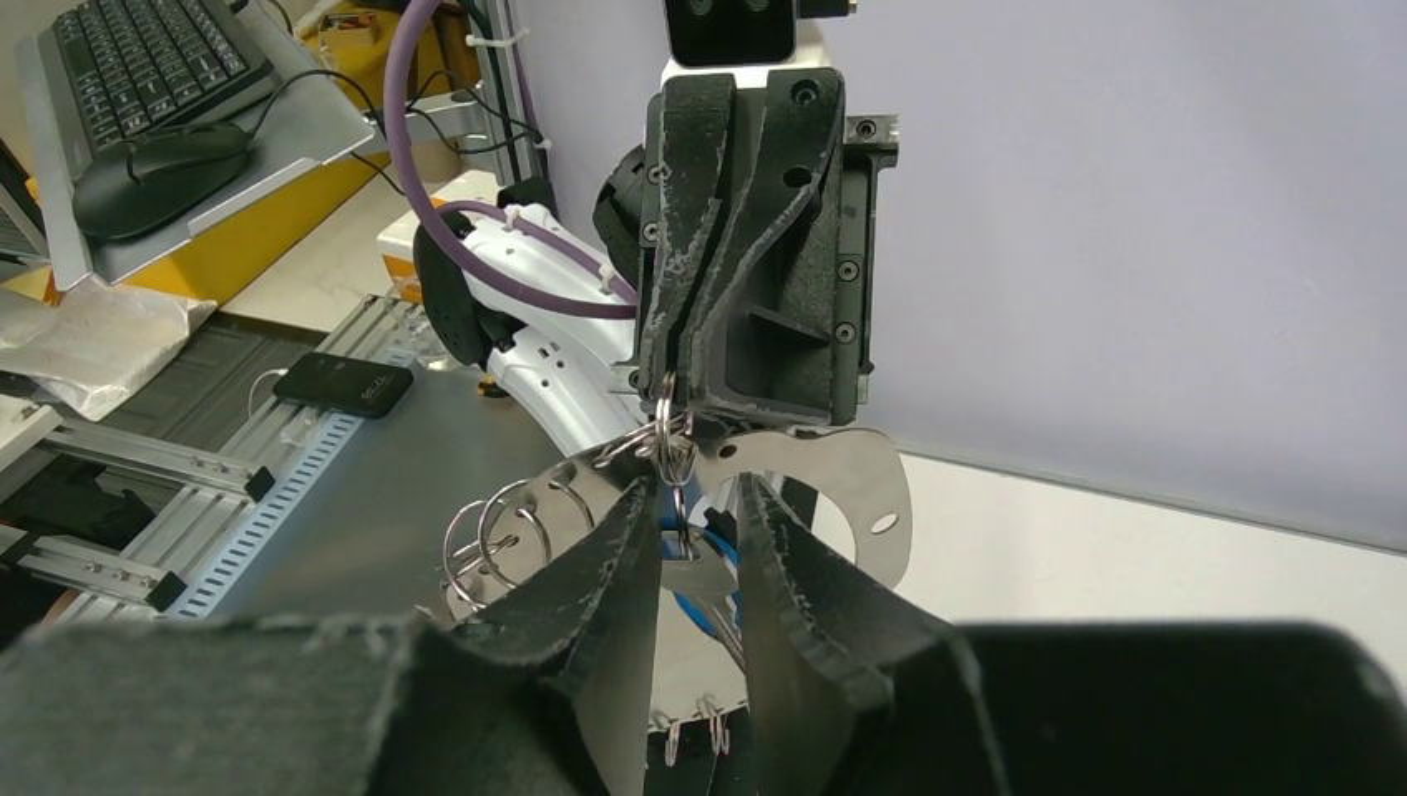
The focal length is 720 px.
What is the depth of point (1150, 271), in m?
0.604
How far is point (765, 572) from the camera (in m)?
0.094
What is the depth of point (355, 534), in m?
0.687
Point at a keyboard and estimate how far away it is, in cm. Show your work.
Position in the image: (168, 67)
Endpoints: (68, 82), (248, 36)
Size in the image = sqrt((248 - 68)^2 + (82 - 36)^2) = 186 px
True size: about 14.2 cm
Distance from the camera = focal length * true size / size in the image = 720 * 14.2 / 186 = 55.0 cm
